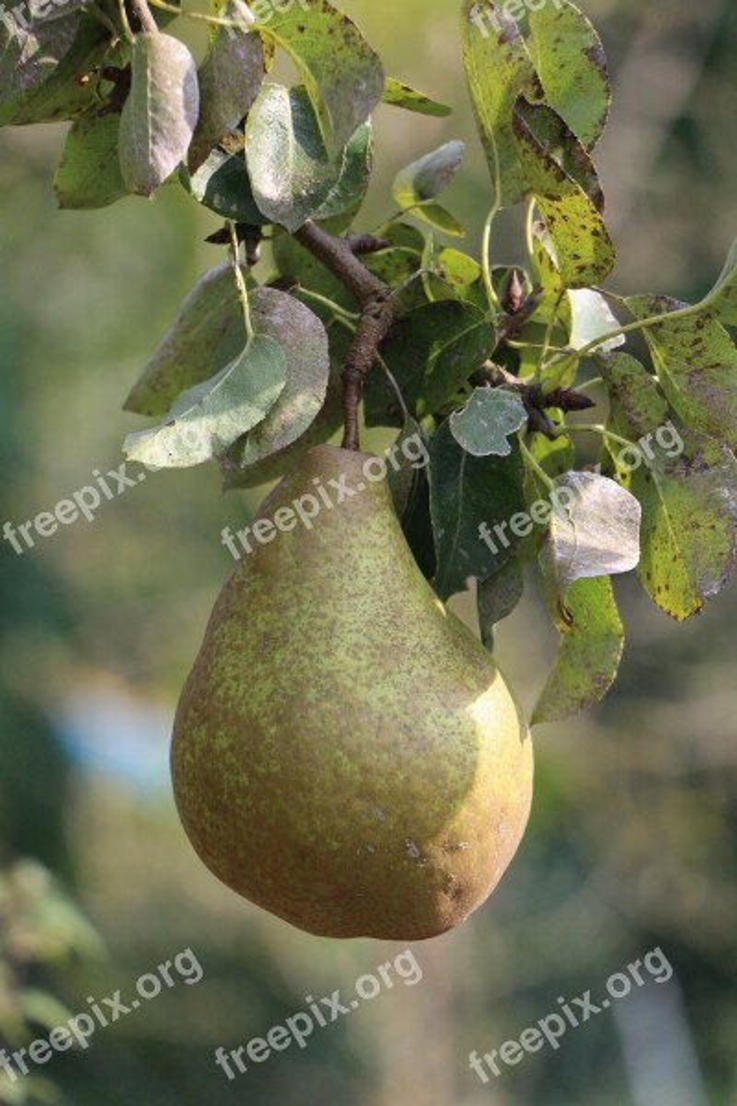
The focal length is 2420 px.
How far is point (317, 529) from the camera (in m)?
0.550
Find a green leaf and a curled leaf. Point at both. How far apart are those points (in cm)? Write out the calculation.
Green leaf: at (562, 205), depth ≈ 52.1 cm
Curled leaf: at (157, 111), depth ≈ 48.3 cm
Difference across the image ≈ 8.5 cm
Depth difference = 52.1 − 48.3 = 3.8 cm
Straight-line distance = √(difference across the image² + depth difference²) = √(8.5² + 3.8²) = 9.3 cm
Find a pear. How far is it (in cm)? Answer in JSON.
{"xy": [349, 727], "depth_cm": 50.8}
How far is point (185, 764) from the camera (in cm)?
53.0
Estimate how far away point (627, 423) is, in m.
0.545
